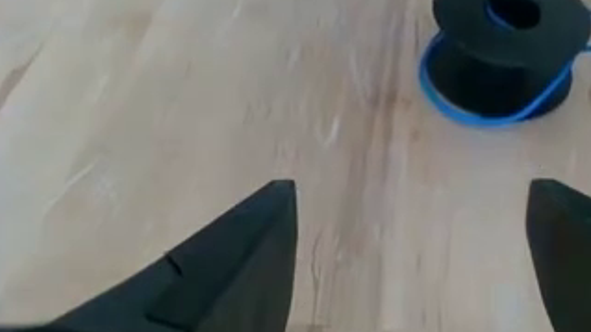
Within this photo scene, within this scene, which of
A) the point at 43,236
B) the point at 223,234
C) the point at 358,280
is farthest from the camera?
the point at 43,236

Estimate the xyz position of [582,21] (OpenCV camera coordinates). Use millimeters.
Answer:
(120, -60, 236)

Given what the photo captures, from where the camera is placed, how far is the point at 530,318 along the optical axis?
0.648ft

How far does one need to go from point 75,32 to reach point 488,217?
213mm

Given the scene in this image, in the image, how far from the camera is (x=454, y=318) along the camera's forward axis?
0.655ft

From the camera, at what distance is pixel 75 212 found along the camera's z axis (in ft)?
0.773

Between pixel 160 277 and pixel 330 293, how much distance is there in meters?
0.142

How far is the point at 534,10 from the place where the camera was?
0.804 ft

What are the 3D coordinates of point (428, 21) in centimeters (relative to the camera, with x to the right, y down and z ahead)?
(6.7, -7.3, 29.2)

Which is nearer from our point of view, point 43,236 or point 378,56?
point 43,236

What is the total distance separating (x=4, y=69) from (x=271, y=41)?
0.122 m

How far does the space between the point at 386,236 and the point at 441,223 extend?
0.022 metres

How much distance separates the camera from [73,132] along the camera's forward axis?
0.260m

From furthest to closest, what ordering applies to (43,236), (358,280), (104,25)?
(104,25) > (43,236) > (358,280)

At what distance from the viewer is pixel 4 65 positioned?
28.8 centimetres

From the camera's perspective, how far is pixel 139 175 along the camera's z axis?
24.4 cm

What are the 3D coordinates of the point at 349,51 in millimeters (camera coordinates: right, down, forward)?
(26, -55, 282)

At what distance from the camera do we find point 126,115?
0.264 metres

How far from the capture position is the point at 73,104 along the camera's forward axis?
270 millimetres

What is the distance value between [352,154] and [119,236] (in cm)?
9.3

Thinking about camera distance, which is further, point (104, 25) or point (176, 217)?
point (104, 25)

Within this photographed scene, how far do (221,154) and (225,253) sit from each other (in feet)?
0.565

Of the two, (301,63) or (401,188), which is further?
(301,63)
